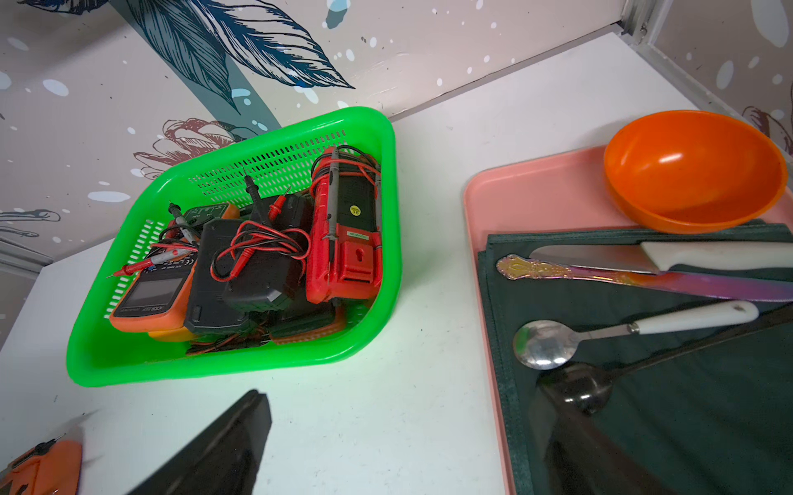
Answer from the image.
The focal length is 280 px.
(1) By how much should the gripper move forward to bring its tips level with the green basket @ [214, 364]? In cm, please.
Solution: approximately 10.3 cm
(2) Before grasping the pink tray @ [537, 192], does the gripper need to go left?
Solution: nope
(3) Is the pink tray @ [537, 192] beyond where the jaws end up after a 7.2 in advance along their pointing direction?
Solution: yep
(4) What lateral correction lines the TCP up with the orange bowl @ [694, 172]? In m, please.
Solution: right: 0.261 m
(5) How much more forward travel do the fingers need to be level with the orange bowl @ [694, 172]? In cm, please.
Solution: approximately 18.7 cm
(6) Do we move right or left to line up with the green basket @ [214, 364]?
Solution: left
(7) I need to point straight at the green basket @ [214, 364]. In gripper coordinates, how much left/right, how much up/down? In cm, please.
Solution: left: 15.6 cm; down: 10.0 cm
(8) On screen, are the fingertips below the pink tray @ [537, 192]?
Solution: yep
